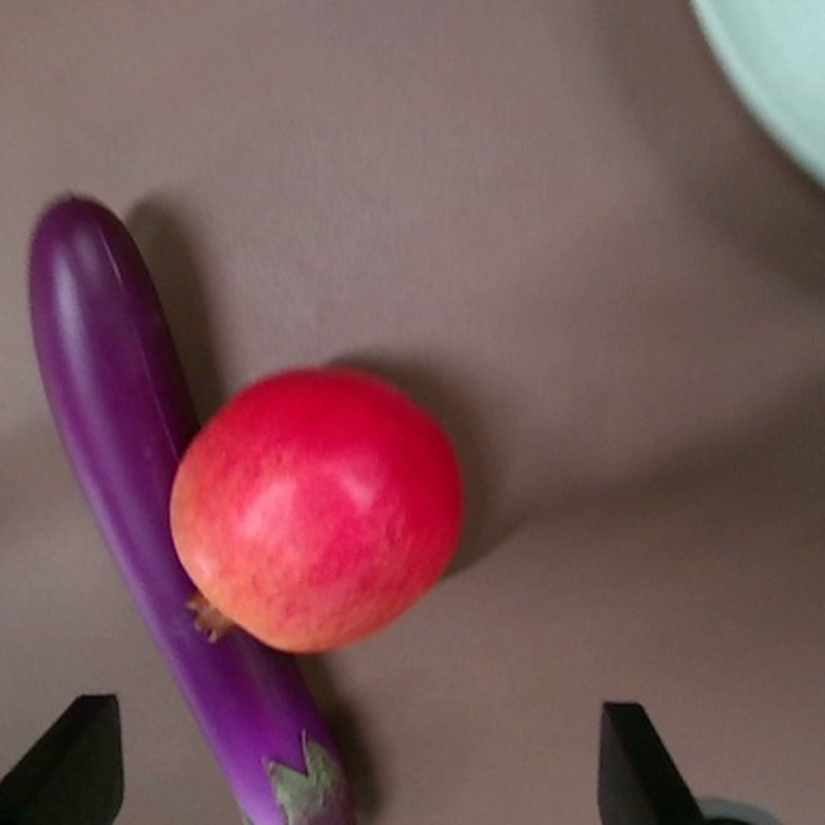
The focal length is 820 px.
measured fingertip distance to the purple eggplant: 123 millimetres
measured fingertip distance to the red fruit: 59 millimetres
